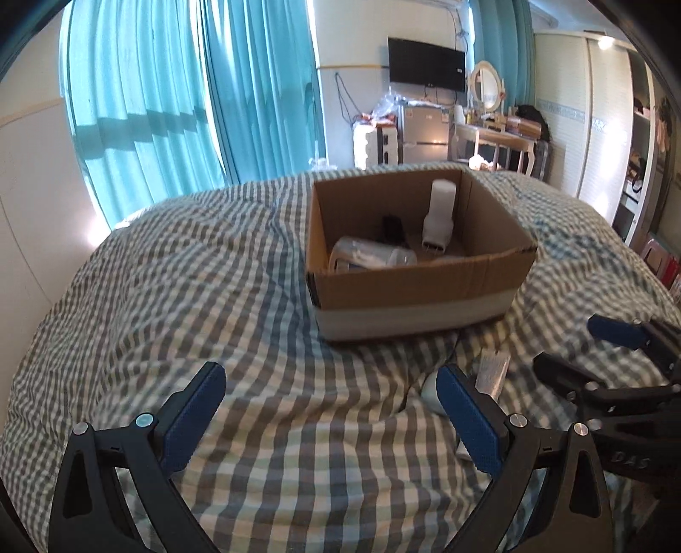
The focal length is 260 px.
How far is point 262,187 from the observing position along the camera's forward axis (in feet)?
1.89

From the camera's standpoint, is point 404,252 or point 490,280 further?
point 404,252

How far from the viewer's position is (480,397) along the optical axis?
0.250 ft

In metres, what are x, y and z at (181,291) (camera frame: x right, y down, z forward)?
(-0.157, -0.001, 0.246)

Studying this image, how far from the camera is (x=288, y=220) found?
1.444 ft

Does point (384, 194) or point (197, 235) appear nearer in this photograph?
point (384, 194)

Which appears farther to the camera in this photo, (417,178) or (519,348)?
(417,178)

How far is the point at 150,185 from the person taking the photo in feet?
3.18

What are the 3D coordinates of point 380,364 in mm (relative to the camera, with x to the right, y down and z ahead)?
(48, 70, 243)

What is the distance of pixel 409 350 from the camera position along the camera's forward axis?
0.26 meters

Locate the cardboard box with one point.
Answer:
(419, 293)

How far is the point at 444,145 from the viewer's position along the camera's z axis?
169.2 centimetres

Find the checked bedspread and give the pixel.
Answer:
(264,306)

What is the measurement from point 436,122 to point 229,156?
1.73 m

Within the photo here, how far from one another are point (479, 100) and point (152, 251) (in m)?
2.65

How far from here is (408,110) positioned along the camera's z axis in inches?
59.27

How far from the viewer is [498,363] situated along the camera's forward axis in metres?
0.21

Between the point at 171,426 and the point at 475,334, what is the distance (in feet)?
0.93

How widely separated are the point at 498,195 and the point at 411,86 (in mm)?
1885
